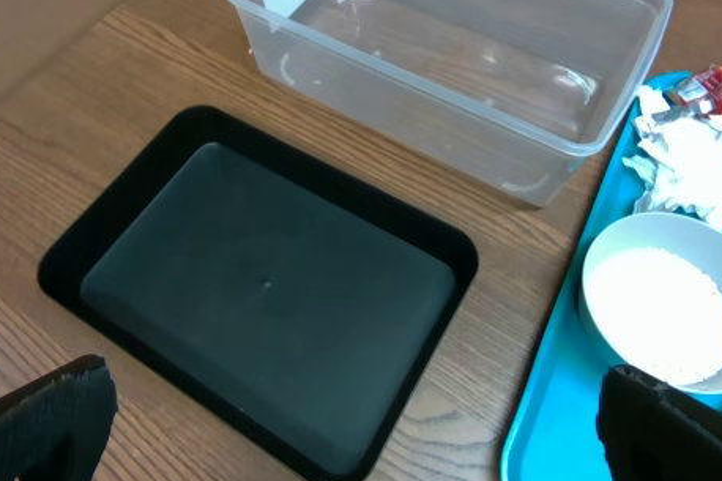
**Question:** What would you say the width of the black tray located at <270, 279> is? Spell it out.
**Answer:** Twenty-seven centimetres

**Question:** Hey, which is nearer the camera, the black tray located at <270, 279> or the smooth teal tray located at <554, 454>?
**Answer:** The smooth teal tray

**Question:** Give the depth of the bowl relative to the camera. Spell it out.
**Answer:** Thirty-six centimetres

